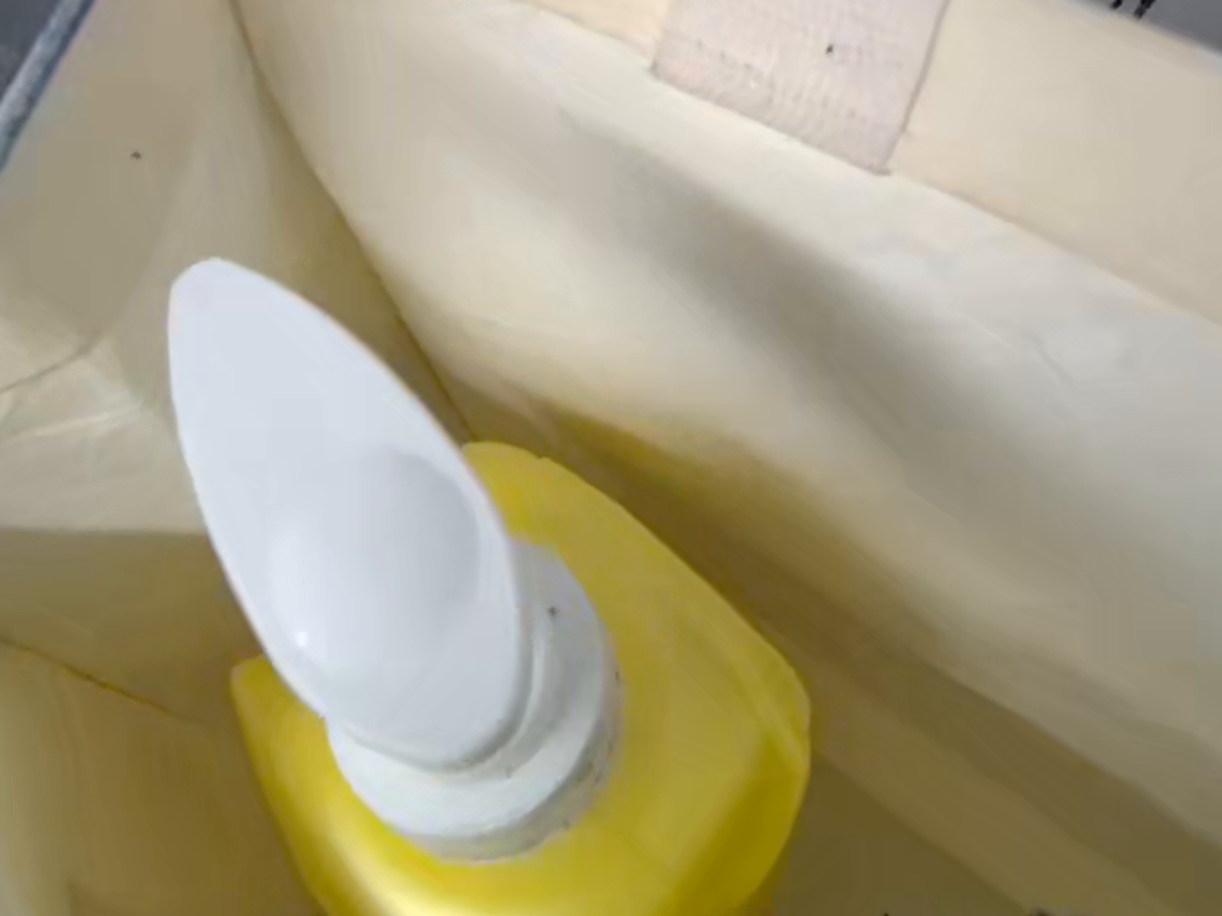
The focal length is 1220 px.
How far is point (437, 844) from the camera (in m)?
0.147
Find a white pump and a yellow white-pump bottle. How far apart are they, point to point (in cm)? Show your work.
White pump: pixel (426, 627), depth ≈ 11.2 cm
Yellow white-pump bottle: pixel (522, 717), depth ≈ 12.7 cm
Difference across the image ≈ 1.5 cm
Depth difference = 12.7 - 11.2 = 1.5 cm
Total distance = √(difference across the image² + depth difference²) = √(1.5² + 1.5²) = 2.1 cm
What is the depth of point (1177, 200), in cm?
13.9
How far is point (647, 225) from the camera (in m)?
0.188
